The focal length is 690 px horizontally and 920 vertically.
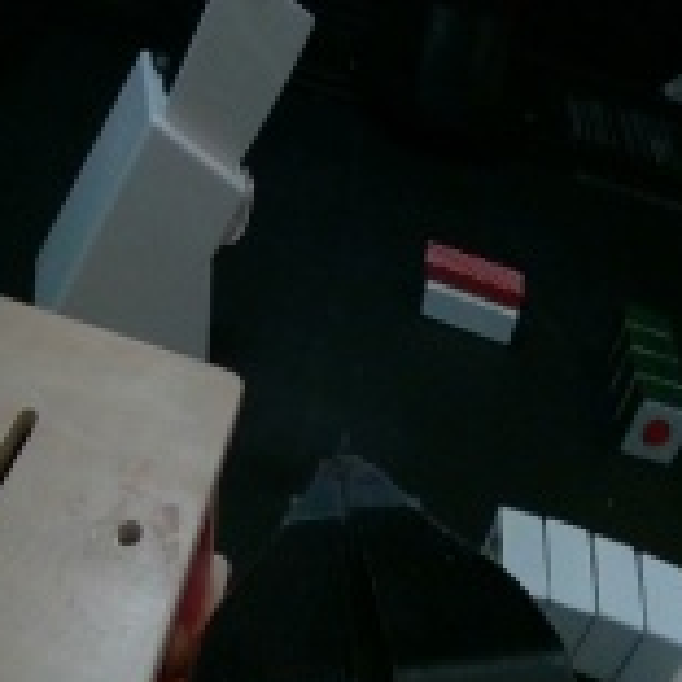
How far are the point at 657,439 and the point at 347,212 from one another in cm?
29.3

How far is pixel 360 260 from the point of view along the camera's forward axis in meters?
0.584

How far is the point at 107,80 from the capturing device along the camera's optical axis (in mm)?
686

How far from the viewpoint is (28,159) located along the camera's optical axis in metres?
0.585

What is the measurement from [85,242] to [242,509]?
14.4 centimetres

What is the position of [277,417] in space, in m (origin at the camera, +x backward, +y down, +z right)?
(-0.456, 0.038, -0.042)

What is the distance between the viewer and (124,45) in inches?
28.78

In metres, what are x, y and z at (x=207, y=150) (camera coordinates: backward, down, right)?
(-0.362, -0.074, -0.070)

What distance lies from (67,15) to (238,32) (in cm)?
50.3

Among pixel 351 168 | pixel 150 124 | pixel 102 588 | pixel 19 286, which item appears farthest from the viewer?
pixel 351 168

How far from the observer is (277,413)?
18.07 inches

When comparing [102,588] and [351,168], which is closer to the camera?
[102,588]

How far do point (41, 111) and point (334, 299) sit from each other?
0.315 m

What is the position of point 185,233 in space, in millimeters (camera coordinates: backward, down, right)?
(-373, -43, -84)

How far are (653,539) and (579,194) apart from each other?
0.340 meters

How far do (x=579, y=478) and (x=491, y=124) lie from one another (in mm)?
343

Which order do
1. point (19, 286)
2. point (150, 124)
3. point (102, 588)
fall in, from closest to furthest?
point (102, 588)
point (150, 124)
point (19, 286)

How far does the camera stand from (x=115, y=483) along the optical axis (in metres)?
0.257

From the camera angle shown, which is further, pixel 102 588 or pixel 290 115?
pixel 290 115

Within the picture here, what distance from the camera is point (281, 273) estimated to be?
0.554 m

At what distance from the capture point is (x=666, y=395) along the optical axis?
0.473 meters

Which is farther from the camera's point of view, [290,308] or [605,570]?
[290,308]

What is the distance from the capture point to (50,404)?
0.275 meters
